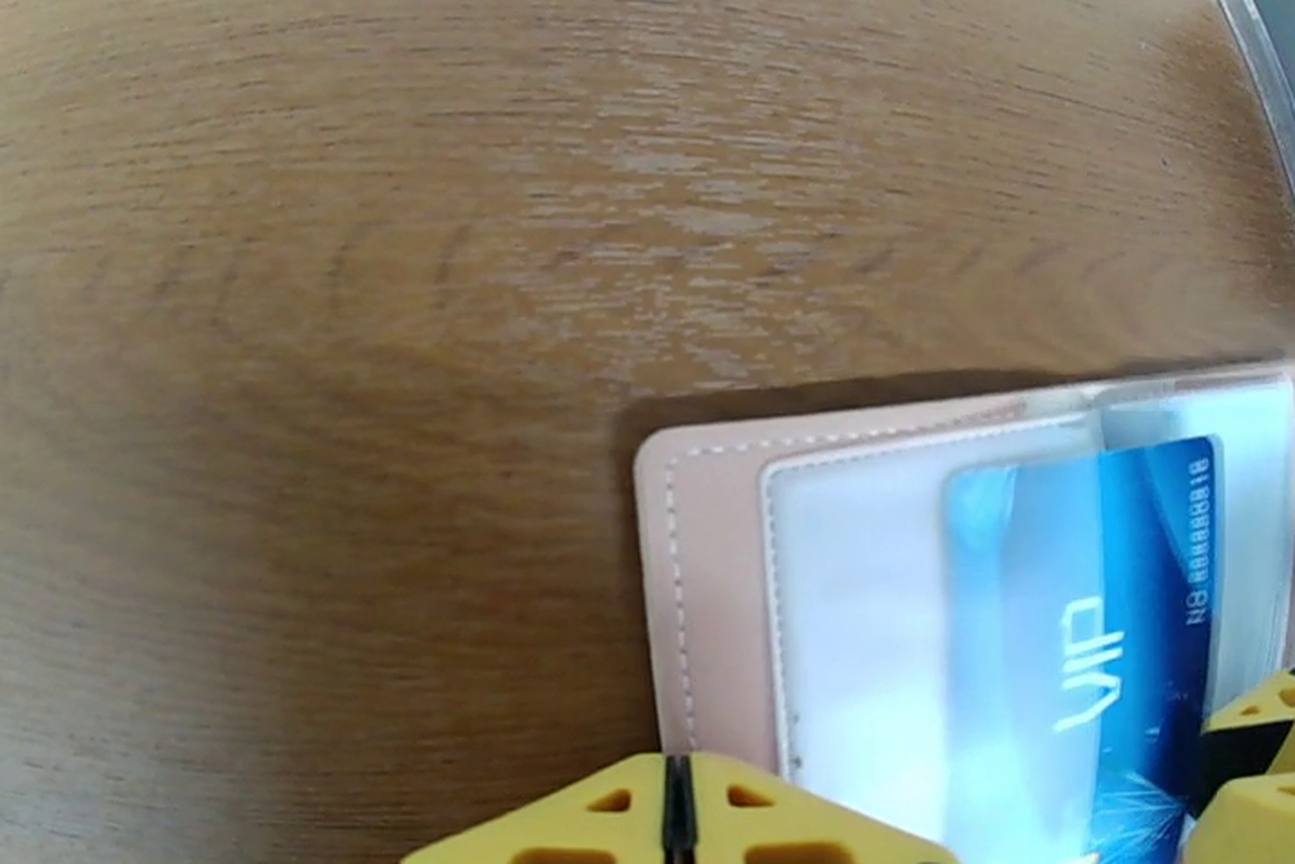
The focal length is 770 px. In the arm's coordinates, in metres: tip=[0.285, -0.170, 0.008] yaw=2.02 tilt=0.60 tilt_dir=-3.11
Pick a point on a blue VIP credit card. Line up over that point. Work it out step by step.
Blue VIP credit card: pixel (1078, 560)
Where the gripper would land: (713, 765)
Offset right in the image ≈ 0.052 m
Offset up in the image ≈ 0.025 m
Image right, in the arm's axes = (cos(yaw), sin(yaw)) = (cos(2.02), sin(2.02)) = (-0.434, 0.901)
Image up, in the arm's axes = (-sin(yaw), cos(yaw)) = (-0.901, -0.434)
Move = offset right * image right + offset up * image up = 0.052 * (-0.434, 0.901) + 0.025 * (-0.901, -0.434) = (-0.045, 0.036) m
Goal = tip + move = (0.285, -0.170) + (-0.045, 0.036) = (0.240, -0.134) m
Length of the move = sqrt((-0.045)^2 + 0.036^2) = 0.058 m
Lined up to begin with (within 0.02 m)? 0.058 >= 0.02, so no
